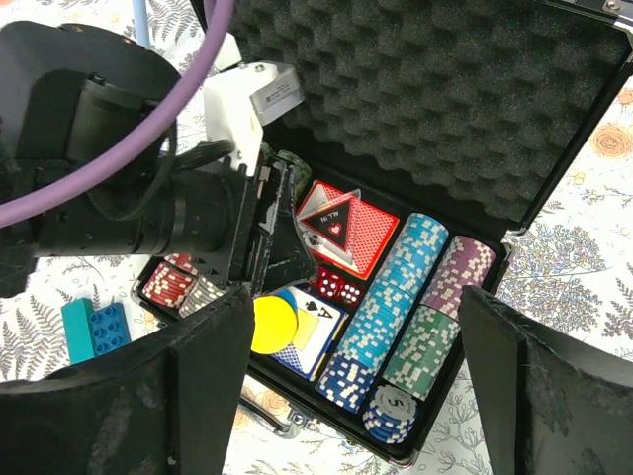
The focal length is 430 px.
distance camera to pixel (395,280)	35 cm
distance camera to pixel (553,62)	22 cm
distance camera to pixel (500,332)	10 cm
